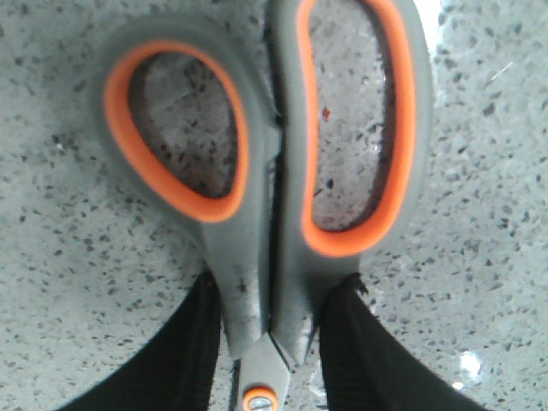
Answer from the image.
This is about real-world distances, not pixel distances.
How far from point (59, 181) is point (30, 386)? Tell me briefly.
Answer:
approx 0.075 m
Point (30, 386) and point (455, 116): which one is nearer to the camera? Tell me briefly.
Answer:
It looks like point (455, 116) is nearer.
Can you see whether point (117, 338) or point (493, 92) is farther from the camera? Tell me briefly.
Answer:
point (117, 338)
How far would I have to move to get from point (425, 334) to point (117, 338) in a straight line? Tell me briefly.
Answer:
About 0.093 m.
